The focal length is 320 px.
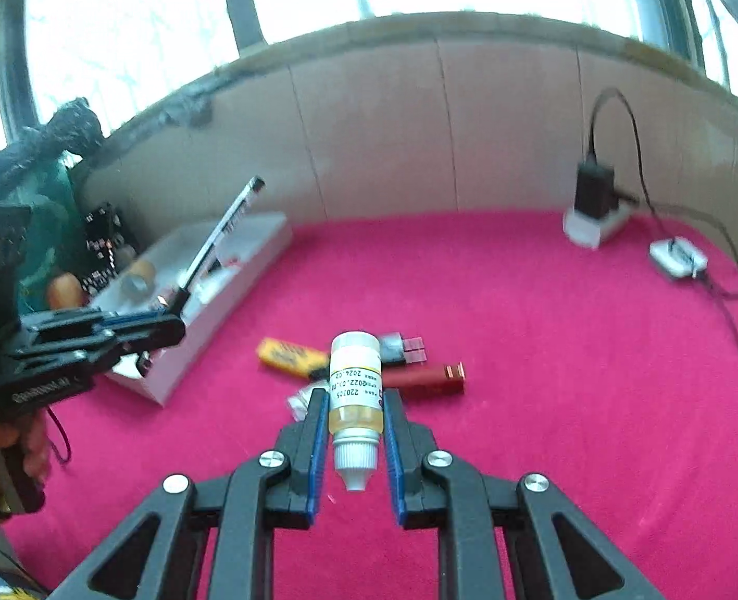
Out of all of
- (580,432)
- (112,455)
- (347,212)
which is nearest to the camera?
(580,432)

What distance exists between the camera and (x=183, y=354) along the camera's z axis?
0.262 m

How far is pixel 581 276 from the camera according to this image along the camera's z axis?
276 millimetres

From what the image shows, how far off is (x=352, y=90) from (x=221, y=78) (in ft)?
0.679

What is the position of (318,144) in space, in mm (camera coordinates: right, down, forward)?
(-67, -215, 400)

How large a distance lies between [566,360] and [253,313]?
299mm

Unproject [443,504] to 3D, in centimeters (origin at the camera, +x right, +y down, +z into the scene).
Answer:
(1.8, 4.8, 6.3)

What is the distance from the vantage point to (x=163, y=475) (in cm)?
18.2

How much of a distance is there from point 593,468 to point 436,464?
0.498 feet

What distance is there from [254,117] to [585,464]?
522 mm

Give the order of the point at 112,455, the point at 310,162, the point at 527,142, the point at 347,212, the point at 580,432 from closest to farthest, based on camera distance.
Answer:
the point at 580,432 → the point at 112,455 → the point at 527,142 → the point at 310,162 → the point at 347,212

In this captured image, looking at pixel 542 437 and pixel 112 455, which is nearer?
pixel 542 437

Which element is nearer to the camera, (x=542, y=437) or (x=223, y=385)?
(x=542, y=437)

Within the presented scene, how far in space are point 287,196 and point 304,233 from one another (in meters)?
0.065

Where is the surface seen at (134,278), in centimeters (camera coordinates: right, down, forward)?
(-33.0, -3.4, 36.5)

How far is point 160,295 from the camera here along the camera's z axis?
38.7 centimetres

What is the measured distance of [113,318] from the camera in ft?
0.501

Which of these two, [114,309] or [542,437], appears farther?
[114,309]

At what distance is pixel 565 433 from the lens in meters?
0.166

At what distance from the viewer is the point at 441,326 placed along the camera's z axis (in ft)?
0.870

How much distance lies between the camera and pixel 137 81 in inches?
19.83

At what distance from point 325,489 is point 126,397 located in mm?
237

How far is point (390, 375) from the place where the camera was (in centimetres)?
21.3
